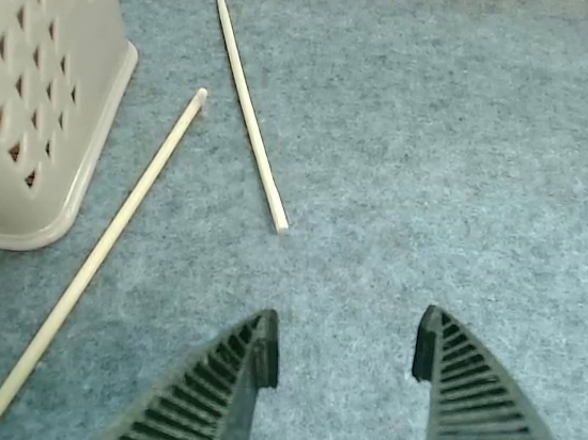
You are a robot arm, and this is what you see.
real distance the surface at column 534, row 277 to the surface at column 254, row 255 (inches) ... 5.0
real distance the surface at column 310, row 288 to the surface at column 198, row 238 (inches) ... 2.2
real distance the surface at column 367, row 201 to the surface at column 55, row 175 (inches) ... 5.5
the surface at column 254, row 255 camera depth (inches) ... 8.4
farther from viewpoint the surface at column 370, row 183 vs the surface at column 310, row 288 ... surface at column 370, row 183
